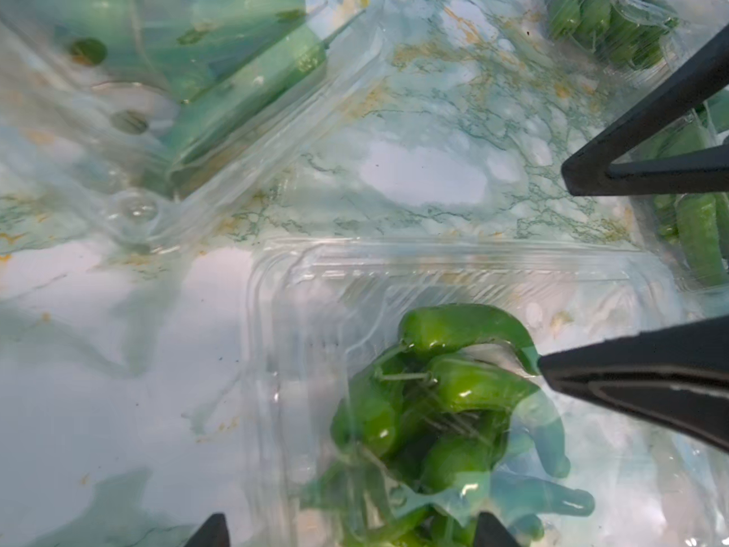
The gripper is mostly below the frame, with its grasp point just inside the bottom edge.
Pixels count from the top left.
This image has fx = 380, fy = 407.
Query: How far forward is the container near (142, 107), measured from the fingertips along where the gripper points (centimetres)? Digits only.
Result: 12.7
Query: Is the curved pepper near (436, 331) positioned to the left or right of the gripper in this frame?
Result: right
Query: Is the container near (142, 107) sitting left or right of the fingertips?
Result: left
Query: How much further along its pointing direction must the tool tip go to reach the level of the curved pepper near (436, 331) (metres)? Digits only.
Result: 0.070
